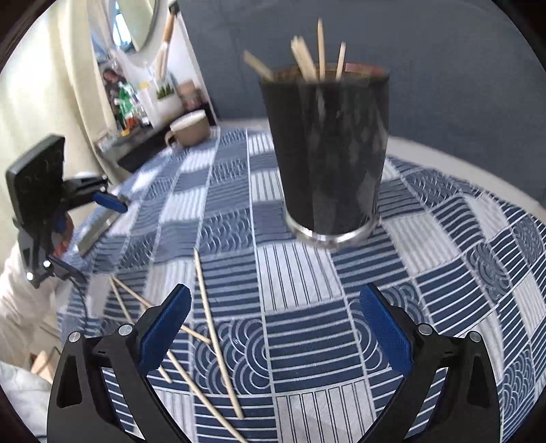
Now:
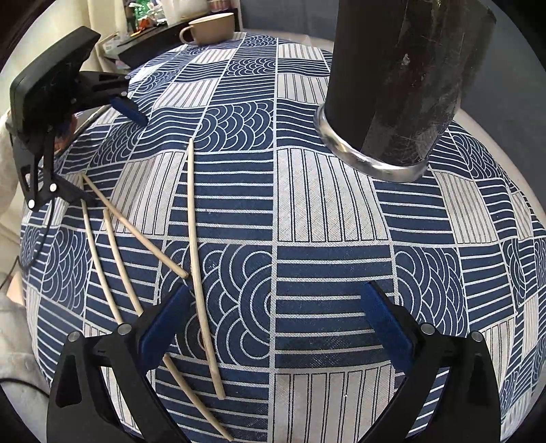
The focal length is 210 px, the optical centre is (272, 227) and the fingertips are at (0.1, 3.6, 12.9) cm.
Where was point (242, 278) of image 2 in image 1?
[245, 339]
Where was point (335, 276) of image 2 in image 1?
[307, 327]
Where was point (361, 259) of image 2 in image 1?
[323, 313]
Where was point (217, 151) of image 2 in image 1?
[216, 257]
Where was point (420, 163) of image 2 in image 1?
[369, 220]
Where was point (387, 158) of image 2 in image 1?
[338, 230]
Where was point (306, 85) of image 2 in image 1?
[273, 181]
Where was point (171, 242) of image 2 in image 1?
[195, 323]
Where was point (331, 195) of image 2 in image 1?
[296, 273]
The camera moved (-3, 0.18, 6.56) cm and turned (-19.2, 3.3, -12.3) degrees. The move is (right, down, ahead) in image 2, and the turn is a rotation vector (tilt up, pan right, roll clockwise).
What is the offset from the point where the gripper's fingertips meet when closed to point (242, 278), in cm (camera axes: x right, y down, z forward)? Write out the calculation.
Match in image 1: (245, 339)
Lens distortion: too large to triangulate
Depth by eye: about 11.6 cm
Right of the camera = (x - centre x) * depth / focal length = (242 - 272) * 11.6 / 210 = -1.7 cm
Down from the camera = (y - centre y) * depth / focal length = (278 - 227) * 11.6 / 210 = 2.8 cm
Offset = (right, down, depth) - fingertips = (-1.7, 2.8, 11.6) - (0.1, 3.6, 12.9) = (-1.8, -0.8, -1.3) cm
If I closed now, would that point be between the fingertips? maybe
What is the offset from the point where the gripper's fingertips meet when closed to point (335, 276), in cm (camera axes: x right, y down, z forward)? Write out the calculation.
Match in image 1: (307, 327)
Lens distortion: small
With the camera's turn undone = (307, 327) rotated by (19.2, -3.3, 12.3) degrees = (279, 253)
Disparity in x = 279 - 335 = -56 px
Pixels from centre = 279 - 272 = 7 px
Depth = (focal length * move right - pixels from centre * move ahead) / disparity = (210 * (-3) - 7 * 6.56) / (-56) = (-630 - 45.92) / (-56) = -675.92 / (-56) = 12.1 cm
Right of the camera: about 3.8 cm
Down from the camera: about 3.0 cm
Offset = (right, down, depth) - fingertips = (3.8, 3.0, 12.1) - (0.1, 3.6, 12.9) = (3.7, -0.6, -0.8) cm
If I closed now, would that point be between the fingertips? maybe
